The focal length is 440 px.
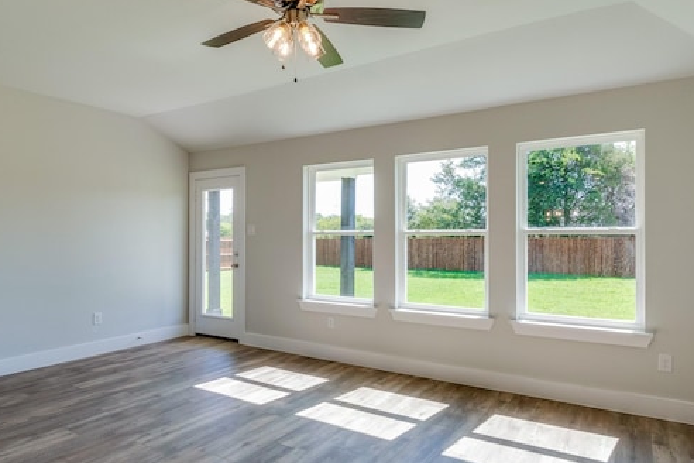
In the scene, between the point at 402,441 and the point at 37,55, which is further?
the point at 37,55

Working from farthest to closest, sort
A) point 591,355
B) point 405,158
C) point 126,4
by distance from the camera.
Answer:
point 405,158 → point 591,355 → point 126,4

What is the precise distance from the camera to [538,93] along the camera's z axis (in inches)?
136

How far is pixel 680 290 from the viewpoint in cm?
301

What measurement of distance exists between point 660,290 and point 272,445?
288cm

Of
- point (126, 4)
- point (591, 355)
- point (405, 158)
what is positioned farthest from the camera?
point (405, 158)

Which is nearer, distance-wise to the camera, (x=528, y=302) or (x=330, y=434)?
(x=330, y=434)

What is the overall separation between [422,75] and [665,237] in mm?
2156

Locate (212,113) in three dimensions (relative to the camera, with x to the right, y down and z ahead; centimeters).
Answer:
(-145, -127, 487)

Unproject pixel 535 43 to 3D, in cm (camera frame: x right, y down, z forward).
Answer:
(127, -127, 296)

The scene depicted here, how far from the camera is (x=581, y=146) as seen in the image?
3.48 meters

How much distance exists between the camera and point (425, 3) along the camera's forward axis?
258 centimetres

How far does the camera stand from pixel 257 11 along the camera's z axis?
2.78 meters

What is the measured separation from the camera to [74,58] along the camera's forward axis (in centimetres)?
364

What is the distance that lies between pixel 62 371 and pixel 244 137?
3.03 meters

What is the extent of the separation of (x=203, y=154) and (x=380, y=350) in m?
3.42

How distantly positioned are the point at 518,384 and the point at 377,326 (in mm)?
1403

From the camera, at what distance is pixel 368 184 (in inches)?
180

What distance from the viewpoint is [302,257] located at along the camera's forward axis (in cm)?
495

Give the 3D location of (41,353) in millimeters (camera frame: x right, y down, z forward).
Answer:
(-3002, 1207, 4453)

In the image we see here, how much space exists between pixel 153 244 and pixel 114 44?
107 inches

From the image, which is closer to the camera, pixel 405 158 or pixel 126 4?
pixel 126 4

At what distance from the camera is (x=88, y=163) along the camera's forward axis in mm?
4866
